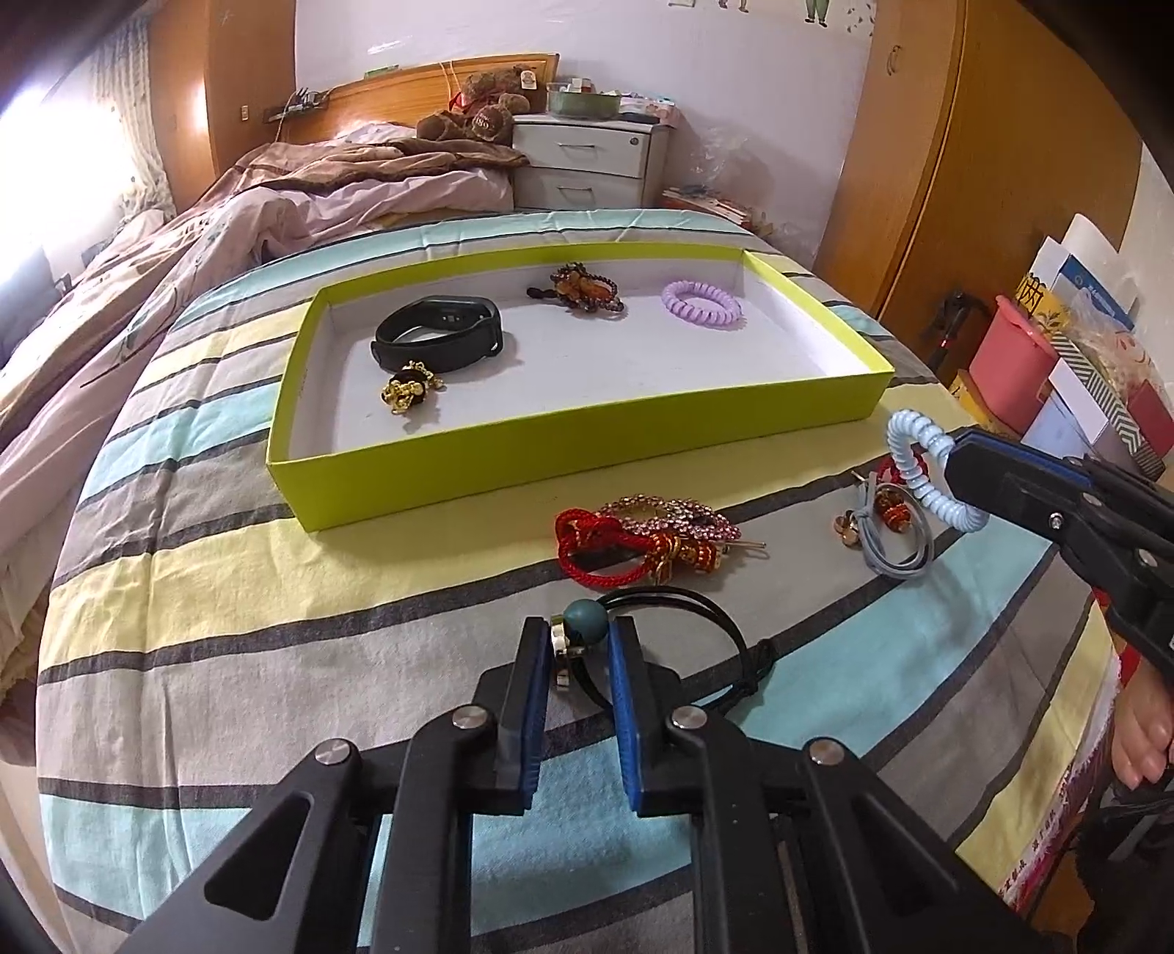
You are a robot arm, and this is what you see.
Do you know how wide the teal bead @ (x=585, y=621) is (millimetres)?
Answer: approx. 12 millimetres
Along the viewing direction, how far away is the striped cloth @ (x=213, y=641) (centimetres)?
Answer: approx. 11.1 centimetres
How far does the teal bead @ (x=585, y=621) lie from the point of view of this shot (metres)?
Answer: approx. 0.117 metres
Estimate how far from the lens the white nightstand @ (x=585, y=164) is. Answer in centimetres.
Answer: approx. 97.4 centimetres
